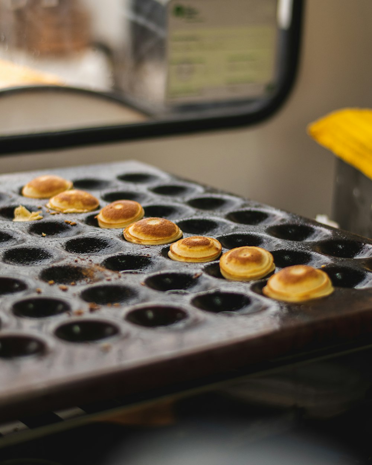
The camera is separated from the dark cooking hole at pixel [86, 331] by 58.3 centimetres.
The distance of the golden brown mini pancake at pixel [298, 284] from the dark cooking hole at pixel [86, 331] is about 14.8 centimetres.
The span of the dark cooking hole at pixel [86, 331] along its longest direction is 4.0 centimetres.
